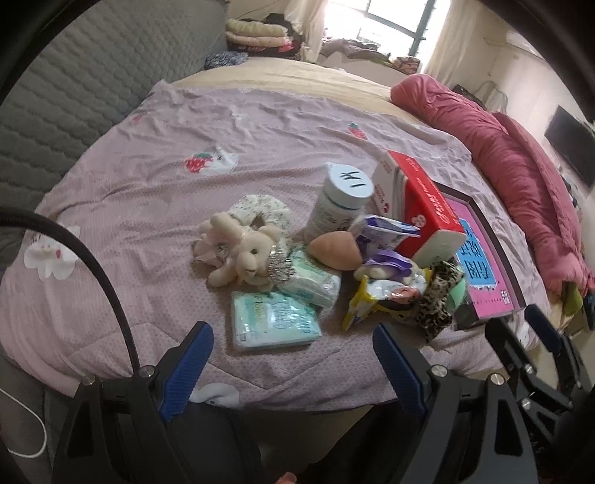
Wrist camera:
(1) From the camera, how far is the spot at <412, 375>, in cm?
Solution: 6.9 centimetres
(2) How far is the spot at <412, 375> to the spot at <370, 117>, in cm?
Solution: 76.2 centimetres
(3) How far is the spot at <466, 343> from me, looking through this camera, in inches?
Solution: 9.8 inches
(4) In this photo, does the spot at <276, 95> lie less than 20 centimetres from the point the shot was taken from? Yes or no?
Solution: No
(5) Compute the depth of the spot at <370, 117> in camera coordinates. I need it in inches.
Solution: 23.9 inches
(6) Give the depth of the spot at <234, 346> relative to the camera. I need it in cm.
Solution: 19.6 centimetres
